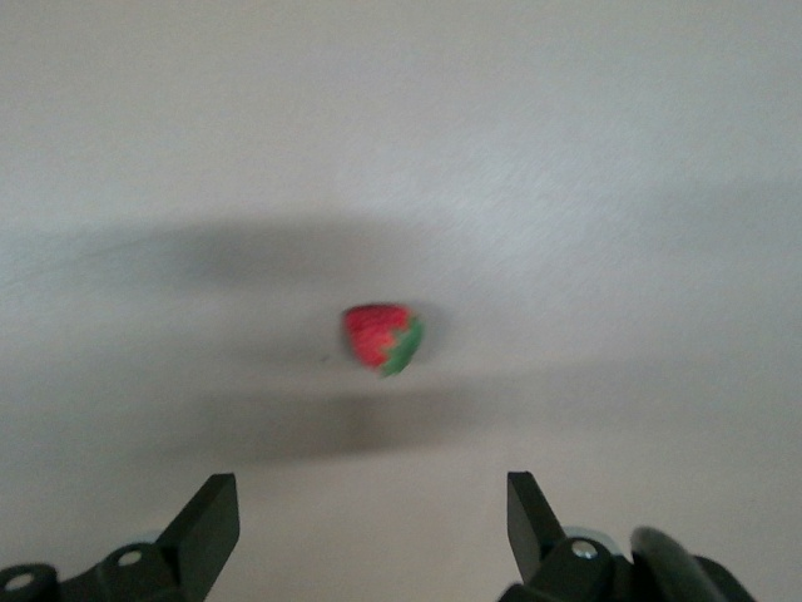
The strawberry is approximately 3.2 cm in width.
